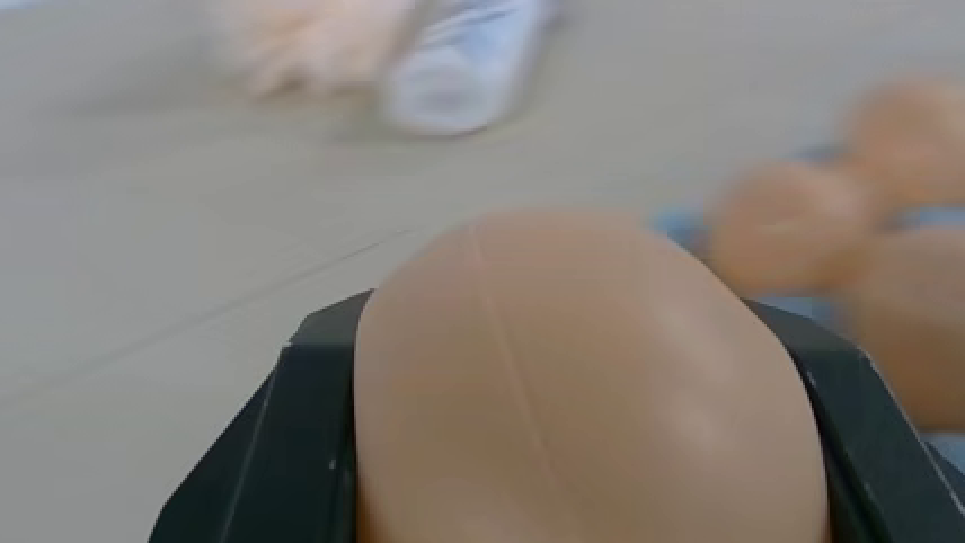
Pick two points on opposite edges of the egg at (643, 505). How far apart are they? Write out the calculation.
Real span ≈ 3.3 cm
Edges: (360, 513), (826, 501)
Apparent span = √((826 − 360)² + (513 − 501)²) = 466 px
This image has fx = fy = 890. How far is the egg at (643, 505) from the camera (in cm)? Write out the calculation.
Distance from the camera = focal length × real span ÷ apparent span = 890 × 3.3 ÷ 466 = 6.3 cm
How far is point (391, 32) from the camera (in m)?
0.39
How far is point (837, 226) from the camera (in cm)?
18.4
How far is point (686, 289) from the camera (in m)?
0.07
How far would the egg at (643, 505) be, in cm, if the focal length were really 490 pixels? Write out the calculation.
Distance from the camera = focal length × real span ÷ apparent span = 490 × 3.3 ÷ 466 = 3.5 cm
